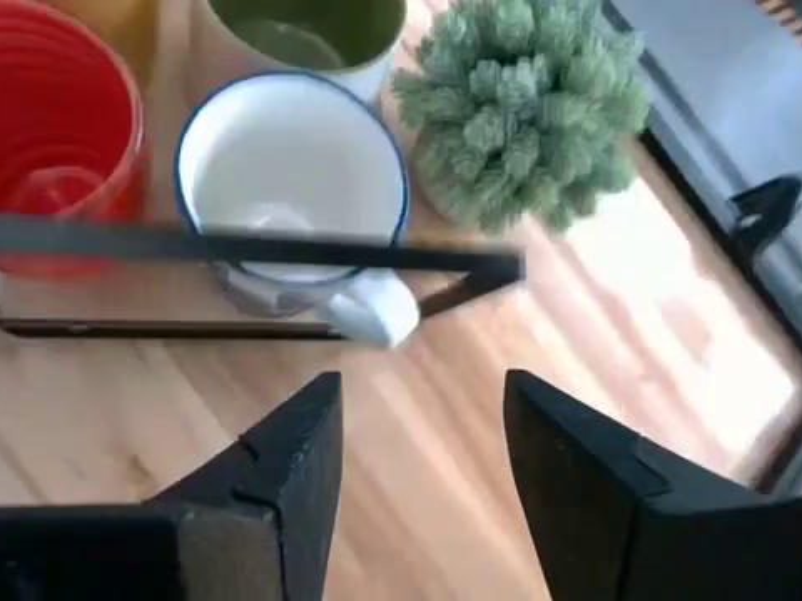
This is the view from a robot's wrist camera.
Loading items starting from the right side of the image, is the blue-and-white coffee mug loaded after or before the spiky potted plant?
after
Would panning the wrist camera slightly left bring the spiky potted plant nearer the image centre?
no
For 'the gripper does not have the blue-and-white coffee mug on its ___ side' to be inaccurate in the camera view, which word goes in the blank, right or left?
left
